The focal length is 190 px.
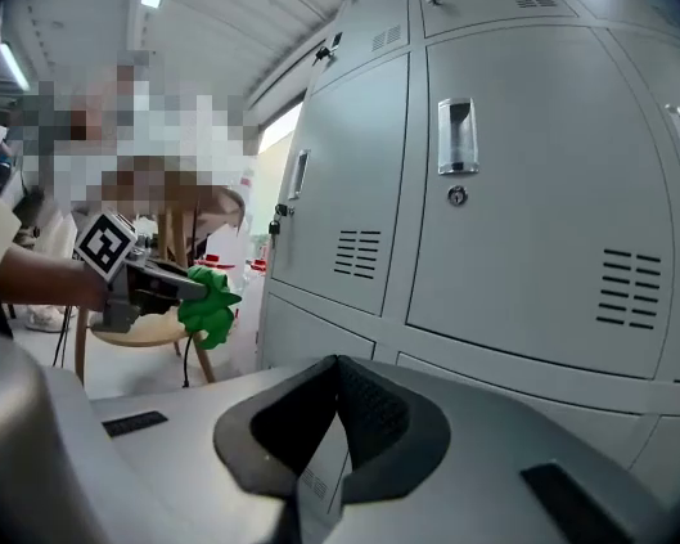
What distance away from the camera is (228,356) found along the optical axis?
827 millimetres

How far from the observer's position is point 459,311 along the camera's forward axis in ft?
0.54

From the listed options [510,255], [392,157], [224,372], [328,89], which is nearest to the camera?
[510,255]

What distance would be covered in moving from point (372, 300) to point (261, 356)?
1.047 feet

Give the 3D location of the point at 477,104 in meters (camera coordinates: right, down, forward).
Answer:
(0.159, -0.192, 0.152)

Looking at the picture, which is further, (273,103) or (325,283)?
(273,103)

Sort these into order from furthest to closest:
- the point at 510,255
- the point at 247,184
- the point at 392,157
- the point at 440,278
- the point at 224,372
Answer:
the point at 247,184, the point at 224,372, the point at 392,157, the point at 440,278, the point at 510,255

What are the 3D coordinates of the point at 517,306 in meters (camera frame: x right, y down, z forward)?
(0.152, 0.031, 0.132)

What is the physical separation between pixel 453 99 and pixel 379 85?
145mm

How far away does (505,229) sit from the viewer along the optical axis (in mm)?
142

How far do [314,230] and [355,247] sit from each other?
0.09m

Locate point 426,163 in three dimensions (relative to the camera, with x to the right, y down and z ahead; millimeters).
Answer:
(100, -125, 196)

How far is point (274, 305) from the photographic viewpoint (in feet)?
1.24

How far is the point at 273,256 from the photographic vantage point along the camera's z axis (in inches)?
15.50

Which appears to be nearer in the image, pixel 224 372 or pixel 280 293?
pixel 280 293

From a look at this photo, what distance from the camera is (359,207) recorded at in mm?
255

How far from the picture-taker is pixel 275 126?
2330 millimetres

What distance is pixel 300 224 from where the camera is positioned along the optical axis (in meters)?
0.34

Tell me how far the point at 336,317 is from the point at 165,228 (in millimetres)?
848

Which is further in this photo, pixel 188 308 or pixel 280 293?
pixel 280 293

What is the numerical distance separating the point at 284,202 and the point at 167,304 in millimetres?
285

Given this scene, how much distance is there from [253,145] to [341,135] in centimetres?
340.1

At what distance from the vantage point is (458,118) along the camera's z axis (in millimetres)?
168
